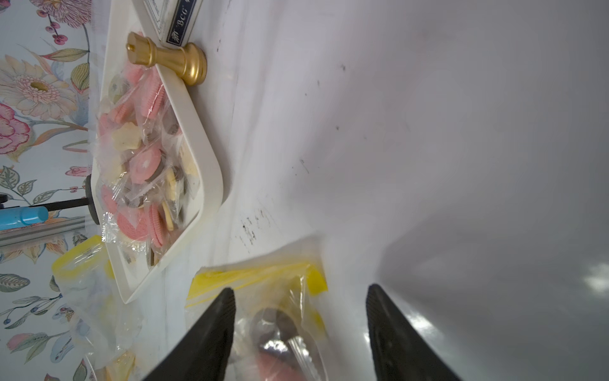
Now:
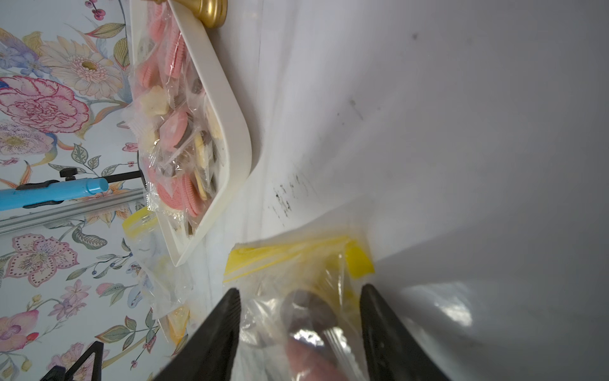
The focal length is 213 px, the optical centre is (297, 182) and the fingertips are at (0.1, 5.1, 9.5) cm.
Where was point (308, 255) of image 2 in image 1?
[276, 277]
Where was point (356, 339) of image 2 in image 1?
[314, 345]
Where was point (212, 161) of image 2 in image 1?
[183, 194]
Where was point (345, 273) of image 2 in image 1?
[305, 292]
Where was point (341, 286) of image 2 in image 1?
[302, 303]
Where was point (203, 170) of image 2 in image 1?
[173, 202]
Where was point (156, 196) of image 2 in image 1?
[114, 226]
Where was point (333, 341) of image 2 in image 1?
[295, 348]
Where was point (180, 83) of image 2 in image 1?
[155, 122]
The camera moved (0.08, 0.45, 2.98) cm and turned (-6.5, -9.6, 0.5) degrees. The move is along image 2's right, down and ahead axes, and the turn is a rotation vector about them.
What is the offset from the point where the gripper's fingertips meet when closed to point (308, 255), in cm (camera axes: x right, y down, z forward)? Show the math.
Match in image 1: (276, 277)
Lens distortion: small
Corrected for the turn = (276, 277) rotated by (6.5, 9.6, -0.5) degrees = (313, 249)
Shift in y = 249 - 255 = -6 px, too small to triangulate
Estimated depth ≈ 11.4 cm
Right of the camera ≈ 0.6 cm
Down from the camera ≈ 3.6 cm
From the fingertips = (right, down, depth) - fingertips = (0.6, 3.6, 11.4) - (0.1, 5.1, 9.5) = (0.5, -1.5, 1.9) cm
If I closed now, would that point be between the fingertips? no
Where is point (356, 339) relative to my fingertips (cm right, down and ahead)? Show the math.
Match in image 1: (314, 345)
Lens distortion: small, but non-square pixels can throw off triangulation
Estimated depth ≈ 9.4 cm
Right of the camera ≈ 2.6 cm
Down from the camera ≈ 6.4 cm
From the fingertips = (right, down, depth) - fingertips = (2.6, 6.4, 9.4) - (0.1, 5.1, 9.5) = (2.5, 1.3, -0.1) cm
If I closed now, would that point be between the fingertips? maybe
